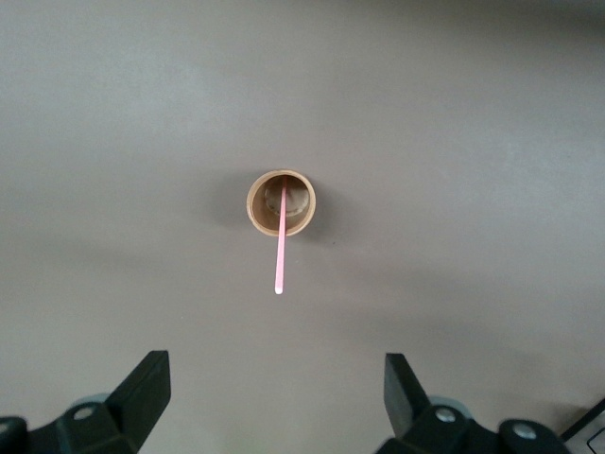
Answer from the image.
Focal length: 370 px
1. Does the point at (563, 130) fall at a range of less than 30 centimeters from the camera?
no
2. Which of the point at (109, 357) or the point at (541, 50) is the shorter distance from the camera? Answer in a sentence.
Comparing the point at (109, 357) and the point at (541, 50), the smaller distance from the camera belongs to the point at (541, 50).
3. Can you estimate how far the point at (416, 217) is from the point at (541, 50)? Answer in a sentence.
Going straight from the point at (541, 50) to the point at (416, 217) covers 29.2 centimeters.
